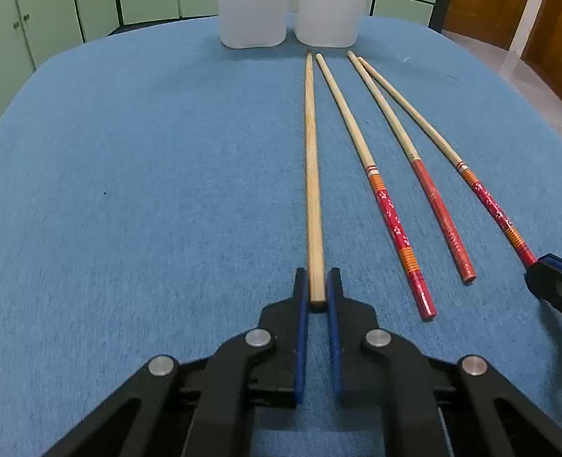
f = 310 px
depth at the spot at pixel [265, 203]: 15.5 centimetres
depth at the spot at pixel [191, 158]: 17.3 centimetres
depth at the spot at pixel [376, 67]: 24.9 centimetres
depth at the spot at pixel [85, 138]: 18.7 centimetres
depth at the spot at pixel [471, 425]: 4.9 centimetres
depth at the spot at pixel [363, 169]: 17.0 centimetres
